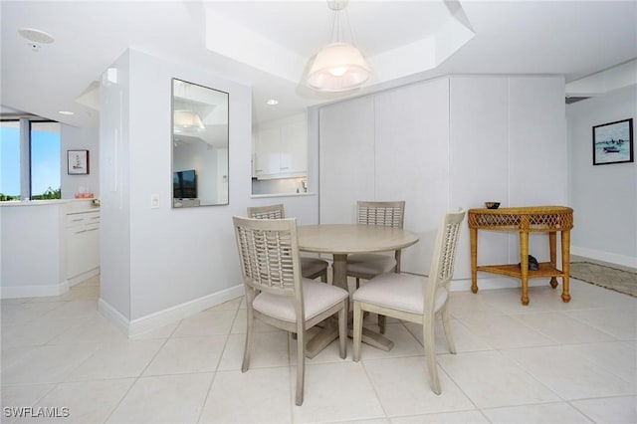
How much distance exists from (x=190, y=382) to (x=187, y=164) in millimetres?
1717

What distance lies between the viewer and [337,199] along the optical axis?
3914 mm

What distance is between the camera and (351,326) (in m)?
2.18

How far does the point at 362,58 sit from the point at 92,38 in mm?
1987

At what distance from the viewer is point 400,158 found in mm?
3350

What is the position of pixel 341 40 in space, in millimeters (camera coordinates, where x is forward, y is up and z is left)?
(2779, 1691, -230)

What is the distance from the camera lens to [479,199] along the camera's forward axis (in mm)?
3053

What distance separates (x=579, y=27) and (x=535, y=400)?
8.64 ft

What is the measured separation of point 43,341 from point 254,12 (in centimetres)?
302

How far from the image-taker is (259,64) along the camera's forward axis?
8.89ft

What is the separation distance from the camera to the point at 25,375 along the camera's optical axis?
5.58ft

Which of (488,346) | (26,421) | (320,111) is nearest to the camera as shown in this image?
(26,421)

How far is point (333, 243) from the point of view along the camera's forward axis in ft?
5.88

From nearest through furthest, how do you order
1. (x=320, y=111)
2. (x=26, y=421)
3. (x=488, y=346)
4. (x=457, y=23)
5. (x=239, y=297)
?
(x=26, y=421)
(x=488, y=346)
(x=457, y=23)
(x=239, y=297)
(x=320, y=111)

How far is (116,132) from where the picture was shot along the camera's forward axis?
2.34 m

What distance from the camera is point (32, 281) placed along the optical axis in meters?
3.08

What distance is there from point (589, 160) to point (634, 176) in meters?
0.64

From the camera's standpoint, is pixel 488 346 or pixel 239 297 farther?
pixel 239 297

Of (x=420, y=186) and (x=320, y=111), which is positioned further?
(x=320, y=111)

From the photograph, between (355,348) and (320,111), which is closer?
(355,348)

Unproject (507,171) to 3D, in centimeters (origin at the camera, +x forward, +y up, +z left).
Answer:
(305, 44, -204)

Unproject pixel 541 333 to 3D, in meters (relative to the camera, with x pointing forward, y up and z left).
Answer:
(2.13, -0.92, -1.69)

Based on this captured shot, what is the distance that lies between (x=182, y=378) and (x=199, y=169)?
5.56 ft
